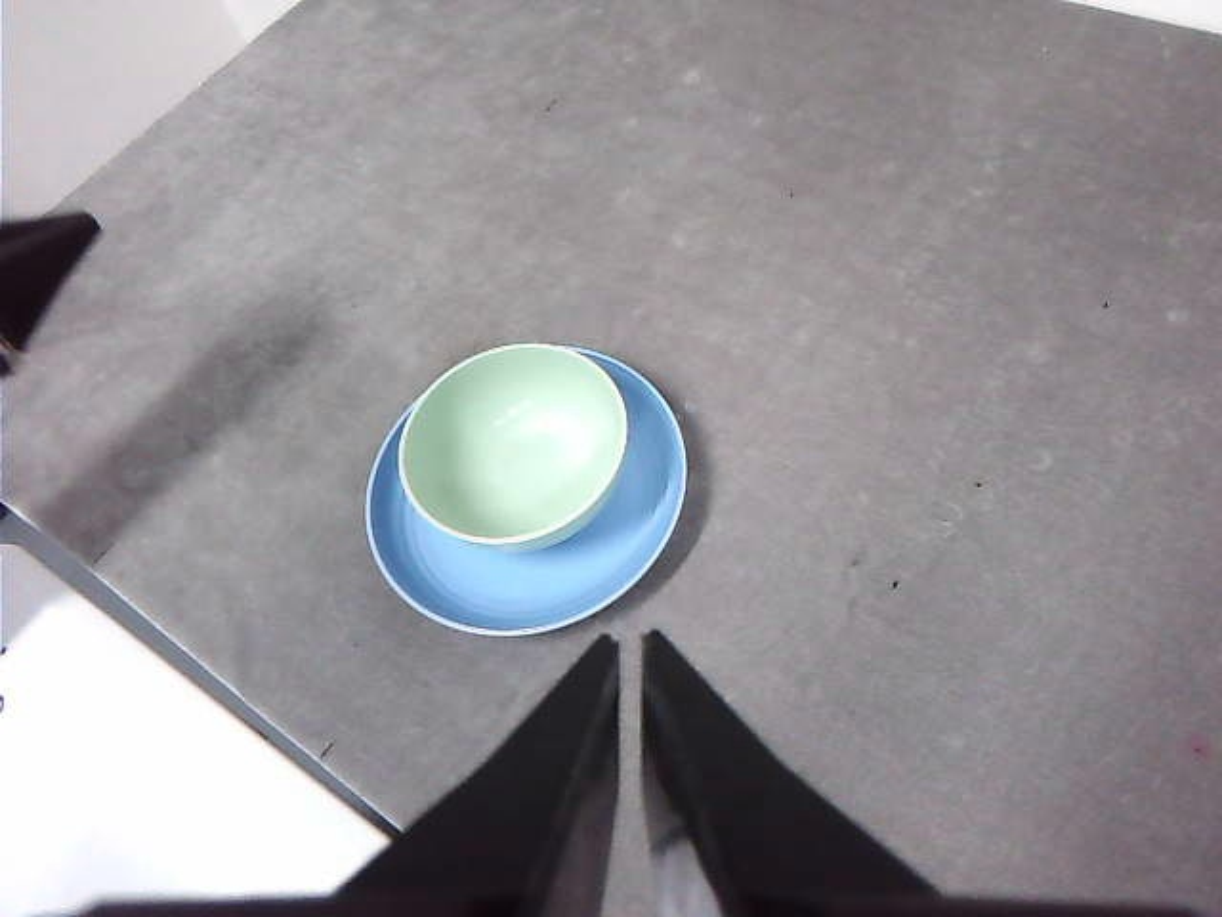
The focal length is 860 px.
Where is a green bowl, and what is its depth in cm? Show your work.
Position in the image: (516, 440)
Opposite edges: (466, 539), (562, 348)
Apparent size = √((562 - 466)² + (539 - 348)²) = 214 px
Real size ≈ 12.8 cm
Depth = focal length × real size / apparent size = 860 × 12.8 / 214 = 51.4 cm
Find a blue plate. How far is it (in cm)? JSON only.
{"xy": [472, 587], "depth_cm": 50.8}
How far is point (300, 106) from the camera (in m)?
0.76
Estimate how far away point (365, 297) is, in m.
0.64
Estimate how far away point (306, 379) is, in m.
0.61
